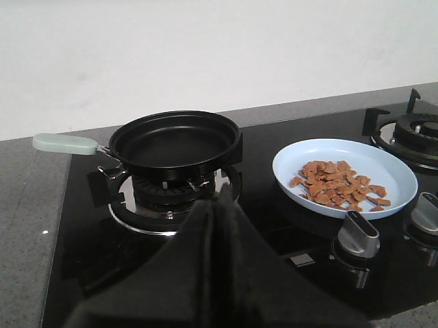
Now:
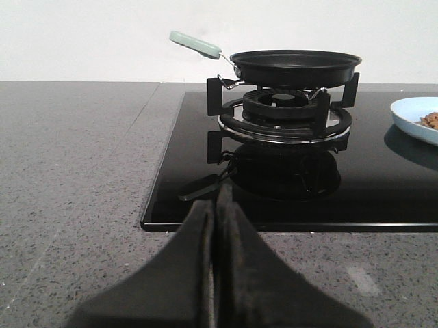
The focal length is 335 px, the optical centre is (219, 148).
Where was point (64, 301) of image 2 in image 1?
out of view
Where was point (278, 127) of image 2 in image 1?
[169, 213]
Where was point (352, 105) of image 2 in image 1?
[240, 160]
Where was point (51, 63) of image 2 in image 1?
out of view
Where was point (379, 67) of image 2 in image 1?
[265, 91]
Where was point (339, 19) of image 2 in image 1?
[221, 53]
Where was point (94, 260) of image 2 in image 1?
out of view
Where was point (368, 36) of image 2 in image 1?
[251, 65]
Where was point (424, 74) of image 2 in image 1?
[304, 93]
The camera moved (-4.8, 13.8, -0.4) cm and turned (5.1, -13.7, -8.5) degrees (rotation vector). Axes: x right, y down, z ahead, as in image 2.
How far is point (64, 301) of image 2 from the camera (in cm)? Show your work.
Same point in image 1: out of view, so can't triangulate
Depth by eye ≈ 19.0 cm
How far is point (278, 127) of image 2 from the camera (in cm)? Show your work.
Same point in image 1: (169, 213)
Lens distortion: small
Corrected for the turn = (169, 213) rotated by (-5.1, 13.7, 8.5) degrees = (238, 241)
Shift in y = 241 - 127 = 114 px
Pixels from centre = 241 - 148 = 93 px
Depth = (focal length · move down - pixels from centre · move ahead) / shift = (335 · 13.8 - 93 · (-0.4)) / 114 = (4623 - (-37.2)) / 114 = 4660.2 / 114 = 40.9 cm
